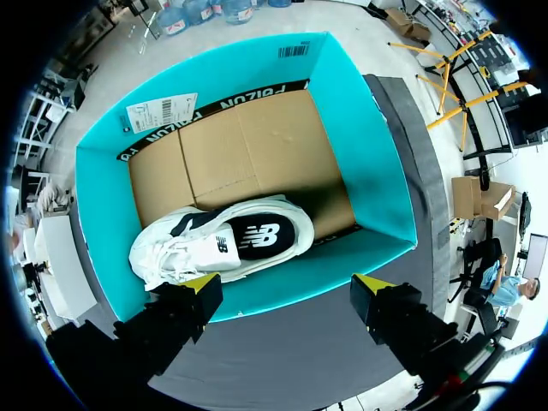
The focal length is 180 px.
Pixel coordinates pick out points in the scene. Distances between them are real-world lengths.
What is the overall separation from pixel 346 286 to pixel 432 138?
5.321 feet

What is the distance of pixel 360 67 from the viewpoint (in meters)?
1.072

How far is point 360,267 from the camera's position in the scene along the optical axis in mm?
161

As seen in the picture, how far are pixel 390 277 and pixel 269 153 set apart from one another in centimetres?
35.3

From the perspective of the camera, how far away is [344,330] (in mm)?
326

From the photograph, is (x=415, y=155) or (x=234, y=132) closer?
(x=234, y=132)

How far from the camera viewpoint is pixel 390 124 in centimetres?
31.0

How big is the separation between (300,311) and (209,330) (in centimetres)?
20.5

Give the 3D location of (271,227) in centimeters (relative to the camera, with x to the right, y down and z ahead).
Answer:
(-1.9, 2.0, 22.3)

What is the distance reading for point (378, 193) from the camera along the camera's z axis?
209 millimetres

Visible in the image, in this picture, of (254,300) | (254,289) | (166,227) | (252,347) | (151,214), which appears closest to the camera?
(254,300)

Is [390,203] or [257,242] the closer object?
[390,203]

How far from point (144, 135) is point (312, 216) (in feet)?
1.089

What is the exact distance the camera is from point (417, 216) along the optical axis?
326 millimetres

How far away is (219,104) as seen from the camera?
0.826 ft

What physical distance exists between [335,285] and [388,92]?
0.432 m

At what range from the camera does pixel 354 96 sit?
6.77 inches

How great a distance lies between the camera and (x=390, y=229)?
0.203m

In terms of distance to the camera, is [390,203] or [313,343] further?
[313,343]

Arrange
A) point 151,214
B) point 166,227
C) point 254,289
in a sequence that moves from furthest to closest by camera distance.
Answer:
point 151,214 > point 166,227 > point 254,289

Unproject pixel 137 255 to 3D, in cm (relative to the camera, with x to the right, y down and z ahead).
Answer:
(-22.3, 6.7, 19.4)

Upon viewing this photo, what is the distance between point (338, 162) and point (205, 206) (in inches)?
9.37

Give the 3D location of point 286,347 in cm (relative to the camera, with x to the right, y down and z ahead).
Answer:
(-0.1, 30.2, 31.6)
